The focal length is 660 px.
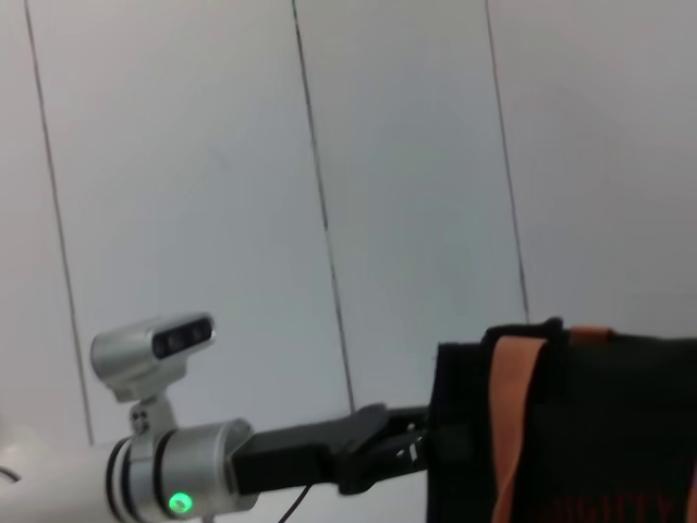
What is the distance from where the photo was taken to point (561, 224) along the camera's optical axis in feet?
2.251

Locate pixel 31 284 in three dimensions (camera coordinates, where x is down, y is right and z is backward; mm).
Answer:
(27, -405, -830)

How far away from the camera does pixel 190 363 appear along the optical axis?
935 millimetres

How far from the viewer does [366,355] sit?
1028mm

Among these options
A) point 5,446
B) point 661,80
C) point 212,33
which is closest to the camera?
point 661,80

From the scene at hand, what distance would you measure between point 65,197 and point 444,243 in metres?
0.491

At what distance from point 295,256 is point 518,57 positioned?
18.50 inches

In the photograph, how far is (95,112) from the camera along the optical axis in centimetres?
88.2

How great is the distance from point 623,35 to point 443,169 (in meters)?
0.274

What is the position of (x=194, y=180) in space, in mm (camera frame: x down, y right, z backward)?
(-120, -232, -950)

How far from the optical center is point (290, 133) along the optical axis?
3.400ft

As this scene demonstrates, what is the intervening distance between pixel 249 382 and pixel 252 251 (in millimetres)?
197

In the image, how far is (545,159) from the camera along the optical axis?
693mm

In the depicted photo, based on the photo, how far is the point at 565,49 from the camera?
656 millimetres

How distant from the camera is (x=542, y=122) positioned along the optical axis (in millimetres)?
690

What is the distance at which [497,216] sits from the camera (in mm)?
759

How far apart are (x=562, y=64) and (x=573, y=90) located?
0.097ft

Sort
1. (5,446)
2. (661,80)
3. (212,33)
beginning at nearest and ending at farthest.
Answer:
(661,80)
(5,446)
(212,33)

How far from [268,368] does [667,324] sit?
0.583m

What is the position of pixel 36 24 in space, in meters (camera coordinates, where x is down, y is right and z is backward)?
(-0.305, -0.407, -0.848)

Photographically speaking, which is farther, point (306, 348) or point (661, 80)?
point (306, 348)

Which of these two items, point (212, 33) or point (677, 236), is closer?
point (677, 236)

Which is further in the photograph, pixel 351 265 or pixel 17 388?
pixel 351 265
